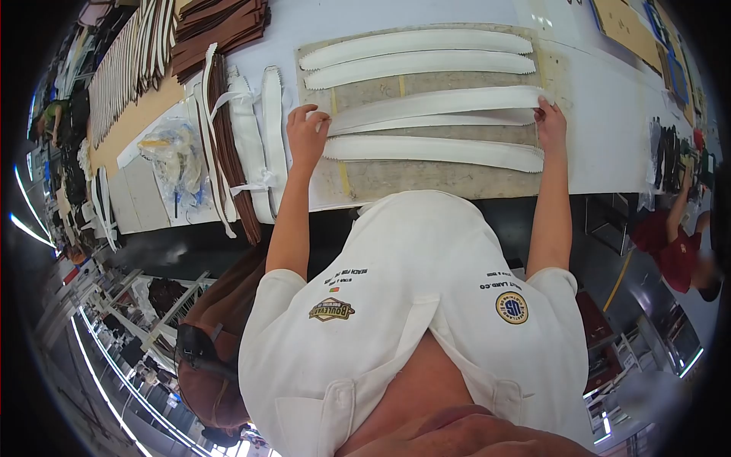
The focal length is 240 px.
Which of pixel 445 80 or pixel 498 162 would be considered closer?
pixel 445 80

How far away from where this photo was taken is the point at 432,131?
0.506 meters

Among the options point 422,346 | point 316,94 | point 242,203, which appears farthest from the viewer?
point 242,203

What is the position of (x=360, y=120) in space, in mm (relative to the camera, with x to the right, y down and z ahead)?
(-26, -234, 509)

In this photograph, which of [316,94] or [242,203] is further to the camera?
[242,203]

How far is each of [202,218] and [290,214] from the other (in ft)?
1.683

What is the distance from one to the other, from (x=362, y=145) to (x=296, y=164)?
0.559ft

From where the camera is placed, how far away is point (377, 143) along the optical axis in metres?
0.532

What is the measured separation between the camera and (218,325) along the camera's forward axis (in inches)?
28.83

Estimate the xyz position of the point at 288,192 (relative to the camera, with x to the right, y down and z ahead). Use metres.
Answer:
(-0.164, -0.057, 0.444)

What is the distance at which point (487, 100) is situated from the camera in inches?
16.52

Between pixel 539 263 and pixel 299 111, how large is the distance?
543mm

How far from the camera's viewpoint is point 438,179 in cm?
55.7

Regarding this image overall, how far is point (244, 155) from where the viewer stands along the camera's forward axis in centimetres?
54.2

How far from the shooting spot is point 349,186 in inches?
23.23

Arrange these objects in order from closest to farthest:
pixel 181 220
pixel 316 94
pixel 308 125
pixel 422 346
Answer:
pixel 422 346 → pixel 308 125 → pixel 316 94 → pixel 181 220

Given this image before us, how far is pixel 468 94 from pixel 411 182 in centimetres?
25.7

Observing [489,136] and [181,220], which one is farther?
[181,220]

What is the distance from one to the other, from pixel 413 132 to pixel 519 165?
11.22 inches

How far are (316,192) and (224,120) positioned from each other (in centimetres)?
32.8

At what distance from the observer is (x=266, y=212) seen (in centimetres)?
62.2

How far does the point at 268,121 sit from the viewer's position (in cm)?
50.7

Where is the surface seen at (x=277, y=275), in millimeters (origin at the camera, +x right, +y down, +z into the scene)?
(-147, 84, 341)
